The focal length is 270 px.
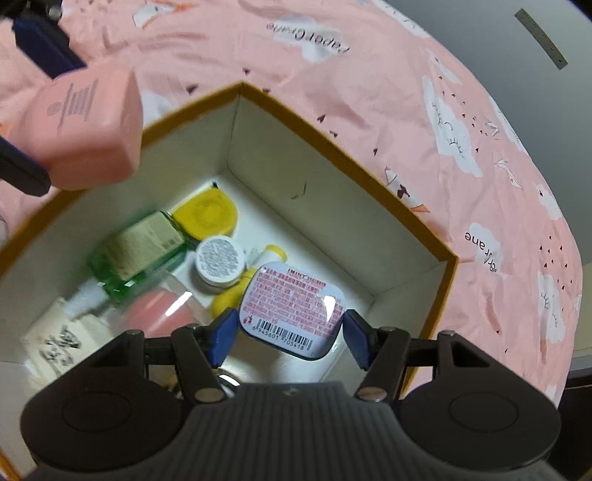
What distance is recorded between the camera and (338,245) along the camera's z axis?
0.811 ft

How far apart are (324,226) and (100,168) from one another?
19.0 centimetres

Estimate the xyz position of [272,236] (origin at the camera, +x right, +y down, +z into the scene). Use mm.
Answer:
(-18, -11, 258)

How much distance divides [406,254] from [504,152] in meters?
0.74

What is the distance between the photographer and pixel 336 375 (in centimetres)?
21.6

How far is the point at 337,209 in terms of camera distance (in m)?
0.22

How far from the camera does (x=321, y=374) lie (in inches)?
8.82

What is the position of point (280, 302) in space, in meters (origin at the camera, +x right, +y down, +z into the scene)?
(-0.006, 0.026, 0.131)

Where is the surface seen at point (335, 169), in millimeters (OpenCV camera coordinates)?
(31, -56, 190)

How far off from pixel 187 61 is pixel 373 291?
13.16 inches

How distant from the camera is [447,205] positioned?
401 millimetres

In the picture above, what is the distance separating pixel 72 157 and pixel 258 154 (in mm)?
173

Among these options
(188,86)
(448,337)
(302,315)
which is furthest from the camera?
(188,86)

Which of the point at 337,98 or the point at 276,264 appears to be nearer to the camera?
the point at 276,264

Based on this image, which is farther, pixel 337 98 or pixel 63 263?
pixel 337 98

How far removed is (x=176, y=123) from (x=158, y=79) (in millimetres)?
153

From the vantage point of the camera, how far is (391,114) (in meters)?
0.38

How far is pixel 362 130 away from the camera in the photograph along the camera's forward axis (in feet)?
1.16

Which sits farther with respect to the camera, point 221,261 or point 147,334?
point 221,261

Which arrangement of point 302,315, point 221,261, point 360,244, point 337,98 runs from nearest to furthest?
point 302,315, point 221,261, point 360,244, point 337,98

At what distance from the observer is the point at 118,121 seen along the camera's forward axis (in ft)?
0.23

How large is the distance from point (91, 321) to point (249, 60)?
39.3 cm

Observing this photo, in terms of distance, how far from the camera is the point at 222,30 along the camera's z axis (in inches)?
13.20
